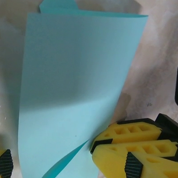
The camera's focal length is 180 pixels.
Tell me if the tool tip is pointed at the paper at <70, 98> with no more than 0.01 meters of miss.
a) No
b) Yes
a

Along the approach direction, how far is the paper at <70, 98> past the fingertips?
a) 0.08 meters
b) 0.03 meters
c) 0.05 meters
b

